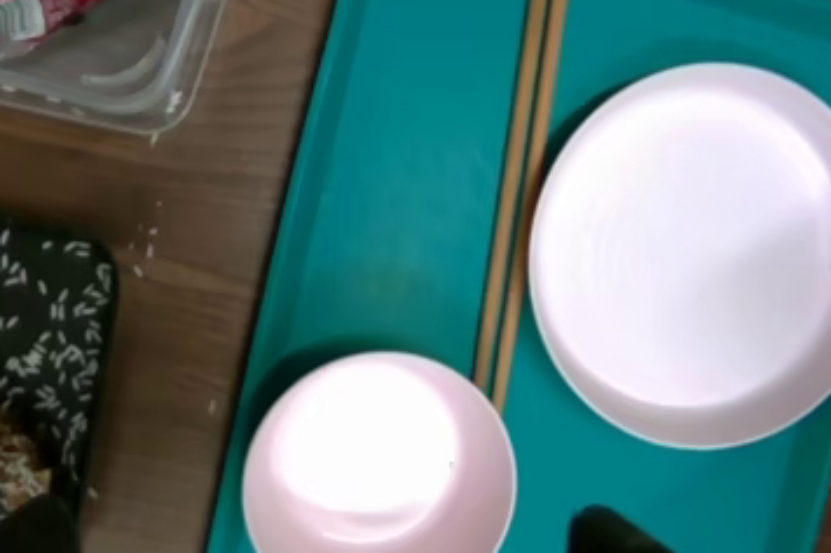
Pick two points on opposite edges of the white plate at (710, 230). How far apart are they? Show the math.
Actual size ≈ 18.8 cm
Edge pixels: (709, 64), (709, 446)
Size in pixels = 446 - 64 = 382 px
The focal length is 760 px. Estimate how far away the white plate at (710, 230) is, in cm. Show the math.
Depth = focal length × actual size / size in pixels = 760 × 18.8 / 382 = 37.4 cm
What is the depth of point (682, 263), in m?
0.38
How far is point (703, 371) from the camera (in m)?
0.39
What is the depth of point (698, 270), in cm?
38.3
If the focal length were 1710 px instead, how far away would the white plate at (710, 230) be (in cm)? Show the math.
Depth = focal length × actual size / size in pixels = 1710 × 18.8 / 382 = 84.2 cm
